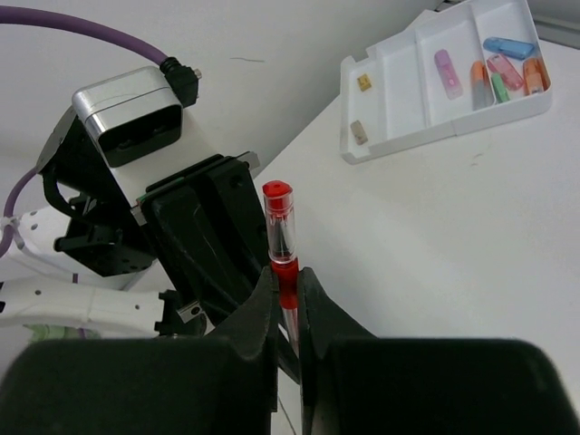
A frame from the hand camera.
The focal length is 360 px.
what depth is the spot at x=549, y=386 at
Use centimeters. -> 3
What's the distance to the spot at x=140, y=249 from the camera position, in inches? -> 12
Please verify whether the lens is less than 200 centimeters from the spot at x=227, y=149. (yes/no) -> yes
